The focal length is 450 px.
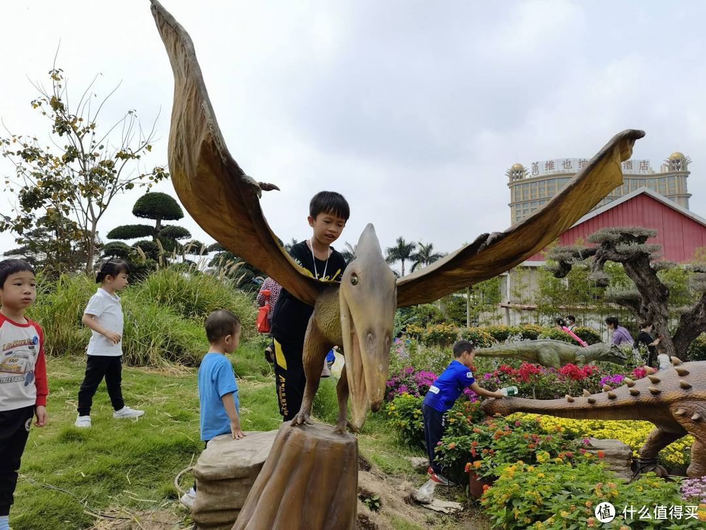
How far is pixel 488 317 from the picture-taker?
18.7 meters

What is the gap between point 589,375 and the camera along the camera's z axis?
20.6 ft

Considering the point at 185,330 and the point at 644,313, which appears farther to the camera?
the point at 644,313

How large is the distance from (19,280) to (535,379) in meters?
5.73

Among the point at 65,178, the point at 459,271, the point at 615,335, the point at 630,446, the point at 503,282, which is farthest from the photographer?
the point at 503,282

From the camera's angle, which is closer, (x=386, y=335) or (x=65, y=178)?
(x=386, y=335)

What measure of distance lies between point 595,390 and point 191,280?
667 centimetres

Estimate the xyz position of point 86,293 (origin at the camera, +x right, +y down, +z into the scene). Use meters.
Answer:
(-3.72, 0.40, 6.25)

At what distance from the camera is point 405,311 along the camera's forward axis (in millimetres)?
17281

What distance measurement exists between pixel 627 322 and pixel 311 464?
48.7ft

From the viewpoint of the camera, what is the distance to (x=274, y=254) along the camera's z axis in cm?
149

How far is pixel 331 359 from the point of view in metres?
2.44

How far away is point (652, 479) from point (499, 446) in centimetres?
105

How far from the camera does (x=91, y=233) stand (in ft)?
26.0

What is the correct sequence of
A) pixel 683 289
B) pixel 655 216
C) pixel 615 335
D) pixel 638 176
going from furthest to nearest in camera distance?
pixel 638 176 → pixel 655 216 → pixel 683 289 → pixel 615 335

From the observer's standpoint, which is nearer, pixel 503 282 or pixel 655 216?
pixel 655 216

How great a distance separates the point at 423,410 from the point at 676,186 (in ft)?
156

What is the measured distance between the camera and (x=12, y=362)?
7.59 feet

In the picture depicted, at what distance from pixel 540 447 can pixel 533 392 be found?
8.94 ft

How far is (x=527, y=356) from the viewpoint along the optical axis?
22.9ft

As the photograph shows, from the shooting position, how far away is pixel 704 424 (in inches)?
128

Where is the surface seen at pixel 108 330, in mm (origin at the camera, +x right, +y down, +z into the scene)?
(-2078, 552, 3797)

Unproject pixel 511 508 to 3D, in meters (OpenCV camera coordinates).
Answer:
(0.95, 1.46, 2.69)
